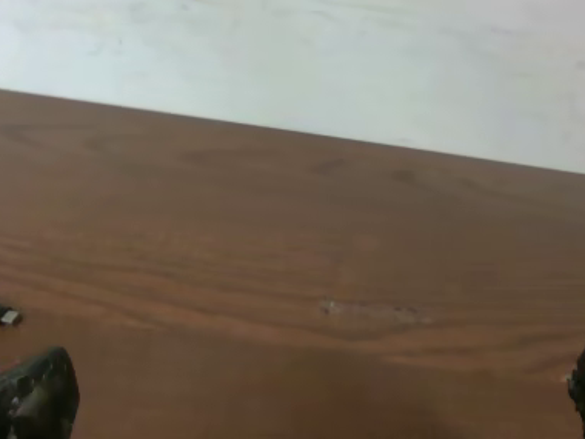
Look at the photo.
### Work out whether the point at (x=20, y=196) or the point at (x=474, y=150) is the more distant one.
the point at (x=474, y=150)

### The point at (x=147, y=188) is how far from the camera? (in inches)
18.1 inches

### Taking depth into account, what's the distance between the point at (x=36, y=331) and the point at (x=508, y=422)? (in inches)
11.4 inches

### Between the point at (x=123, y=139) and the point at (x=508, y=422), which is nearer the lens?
the point at (x=508, y=422)

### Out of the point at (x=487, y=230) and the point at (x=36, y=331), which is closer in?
the point at (x=36, y=331)

